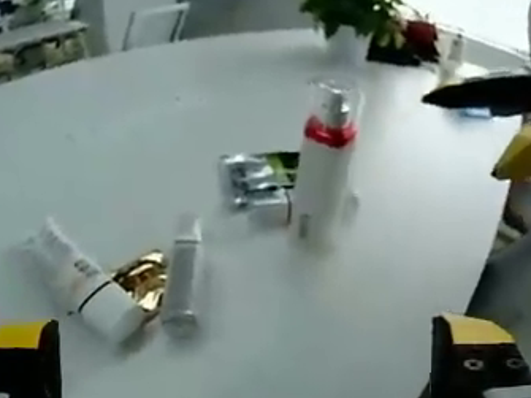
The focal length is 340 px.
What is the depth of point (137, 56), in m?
1.00
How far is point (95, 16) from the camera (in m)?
2.35
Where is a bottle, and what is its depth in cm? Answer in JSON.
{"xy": [319, 194], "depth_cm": 27.9}
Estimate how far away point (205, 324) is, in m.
0.25
